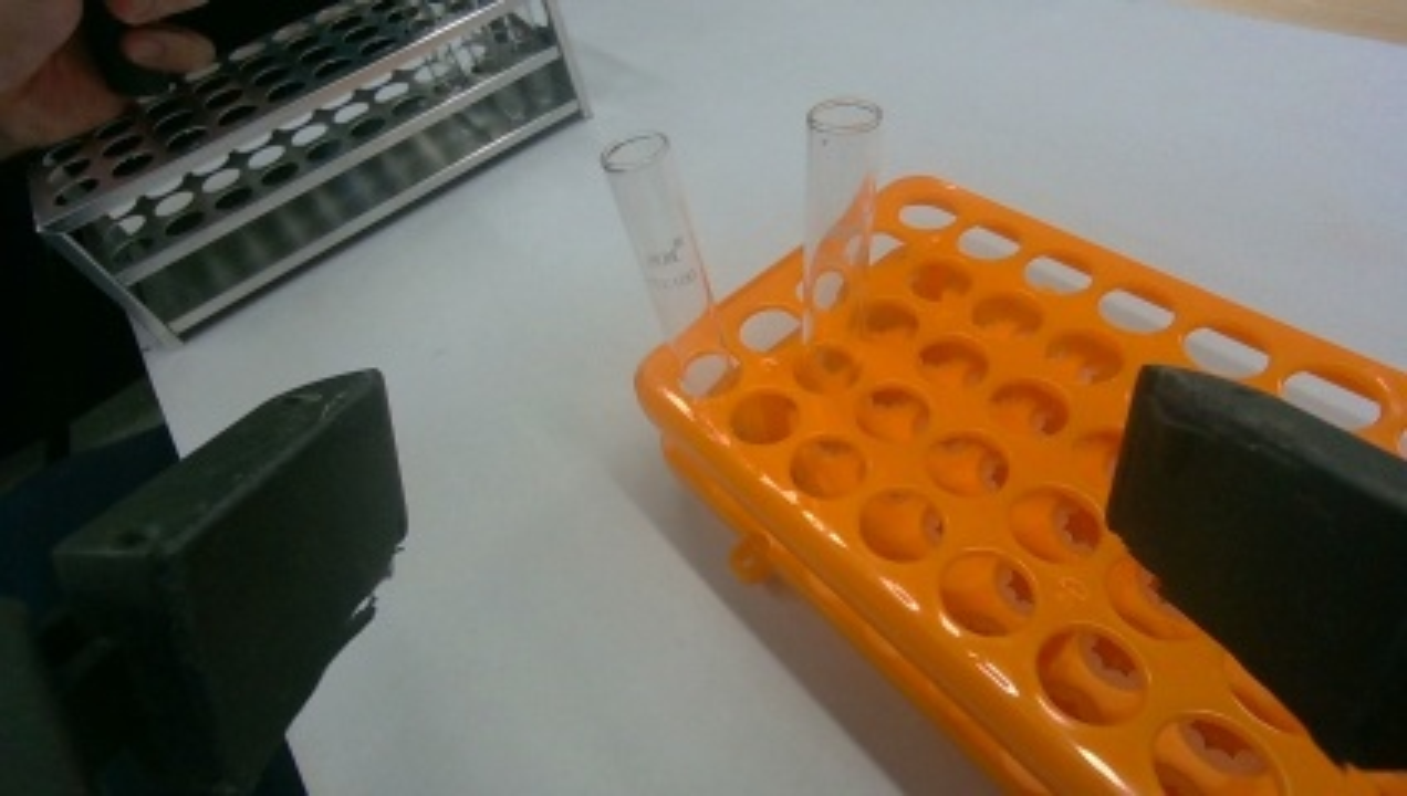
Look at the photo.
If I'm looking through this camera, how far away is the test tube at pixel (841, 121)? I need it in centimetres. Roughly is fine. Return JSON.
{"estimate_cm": 14}

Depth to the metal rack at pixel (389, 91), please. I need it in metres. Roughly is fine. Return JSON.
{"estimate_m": 0.36}

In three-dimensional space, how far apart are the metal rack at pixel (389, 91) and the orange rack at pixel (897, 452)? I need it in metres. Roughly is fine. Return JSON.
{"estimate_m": 0.33}

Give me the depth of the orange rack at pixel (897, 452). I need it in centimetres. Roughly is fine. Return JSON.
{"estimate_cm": 17}

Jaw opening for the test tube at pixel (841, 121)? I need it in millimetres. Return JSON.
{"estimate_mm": 14}

